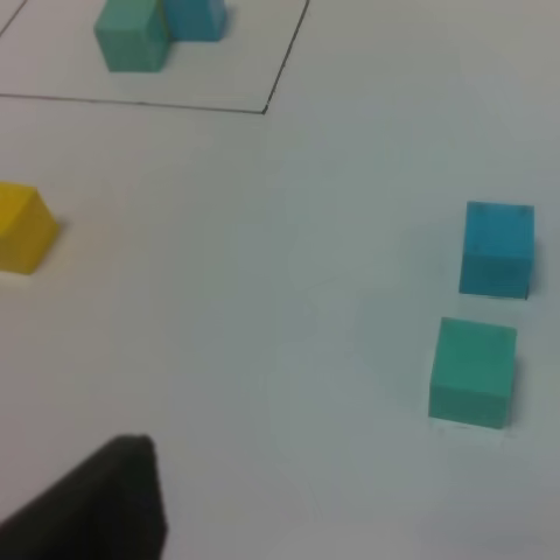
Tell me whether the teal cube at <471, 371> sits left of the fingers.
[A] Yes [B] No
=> [B] No
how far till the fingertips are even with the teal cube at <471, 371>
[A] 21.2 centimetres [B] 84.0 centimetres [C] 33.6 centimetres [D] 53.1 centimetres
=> [A] 21.2 centimetres
